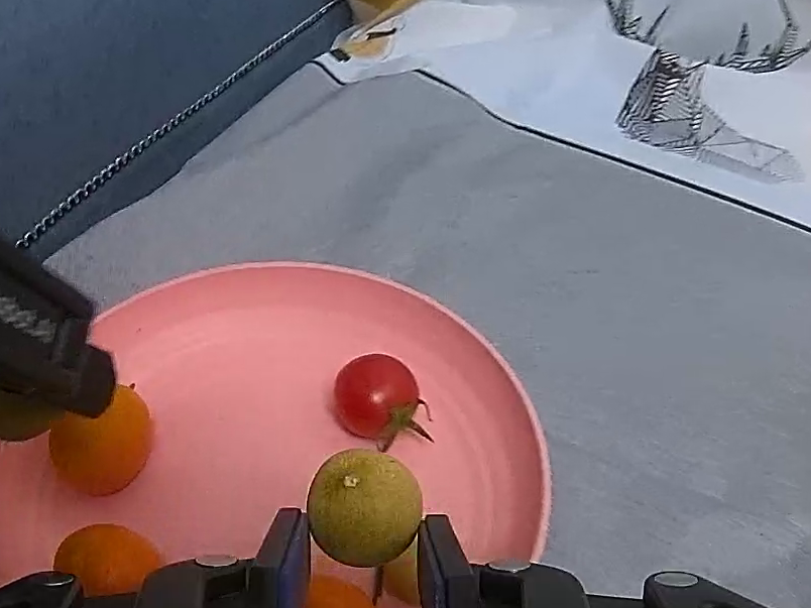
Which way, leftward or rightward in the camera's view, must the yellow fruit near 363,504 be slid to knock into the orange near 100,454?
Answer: leftward
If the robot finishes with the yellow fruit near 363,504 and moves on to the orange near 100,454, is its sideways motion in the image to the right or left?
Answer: left
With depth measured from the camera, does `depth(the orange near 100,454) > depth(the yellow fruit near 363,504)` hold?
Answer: yes
